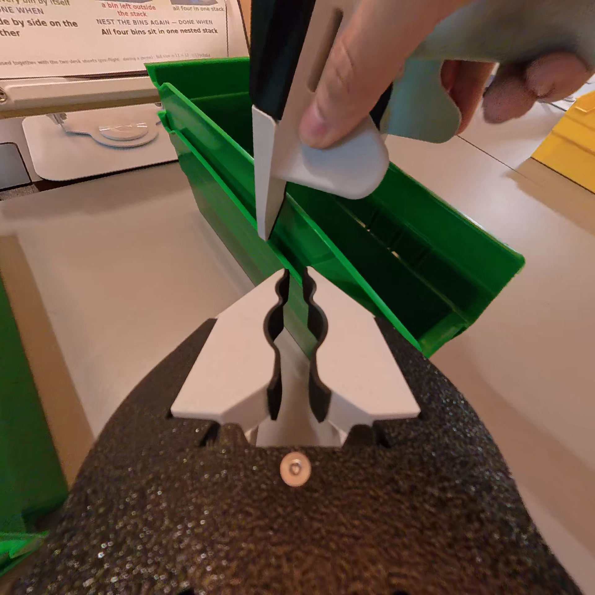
<question>the depth at point (446, 120)?</question>
<answer>0.14 m</answer>
<question>Work out how far the beige tabletop at (129, 257) is from the camera's viewpoint.</question>
<answer>0.26 m</answer>
<question>Estimate depth: the white stand at (93, 141).</question>
<answer>0.34 m</answer>
<question>Given the printed sheet at (112, 35) and the yellow bin at (570, 151), return the one closer to the camera.</question>
<answer>the printed sheet</answer>
